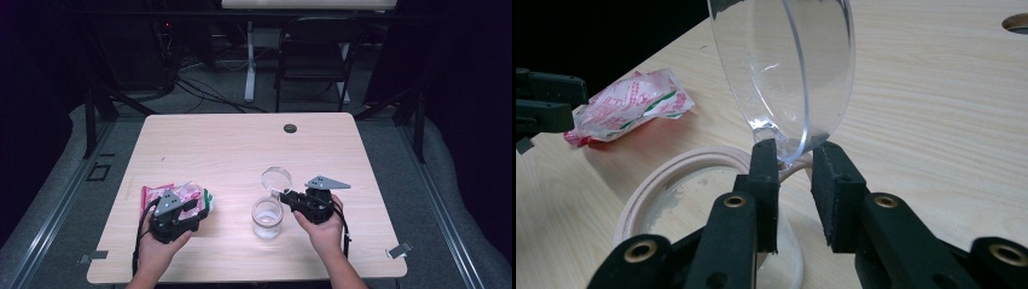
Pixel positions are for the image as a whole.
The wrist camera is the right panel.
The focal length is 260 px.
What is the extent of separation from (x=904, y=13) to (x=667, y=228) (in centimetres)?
41.2

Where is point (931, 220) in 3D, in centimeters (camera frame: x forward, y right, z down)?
(17.9, 11.0, 5.3)

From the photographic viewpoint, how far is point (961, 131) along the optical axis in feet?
0.724

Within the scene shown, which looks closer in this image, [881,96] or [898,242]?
[898,242]

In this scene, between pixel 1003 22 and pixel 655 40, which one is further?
pixel 655 40

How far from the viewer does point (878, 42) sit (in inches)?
13.47

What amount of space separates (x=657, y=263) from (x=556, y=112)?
20.0 cm

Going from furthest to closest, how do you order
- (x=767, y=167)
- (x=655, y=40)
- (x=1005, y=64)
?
(x=655, y=40), (x=1005, y=64), (x=767, y=167)

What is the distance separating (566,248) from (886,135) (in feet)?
1.053

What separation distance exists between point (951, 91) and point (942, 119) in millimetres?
42

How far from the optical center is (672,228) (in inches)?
9.09

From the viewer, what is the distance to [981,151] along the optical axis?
0.204 metres

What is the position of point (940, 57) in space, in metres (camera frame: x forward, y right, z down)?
(0.291, 0.188, -0.097)

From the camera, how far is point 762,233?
2.97 inches

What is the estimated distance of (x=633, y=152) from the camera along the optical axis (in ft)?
1.064

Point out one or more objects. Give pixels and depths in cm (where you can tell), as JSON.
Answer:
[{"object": "clear round lid", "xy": [787, 66]}, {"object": "jar", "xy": [673, 185], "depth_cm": 14.9}]

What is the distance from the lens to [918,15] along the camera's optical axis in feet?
1.180

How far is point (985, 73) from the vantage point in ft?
0.845
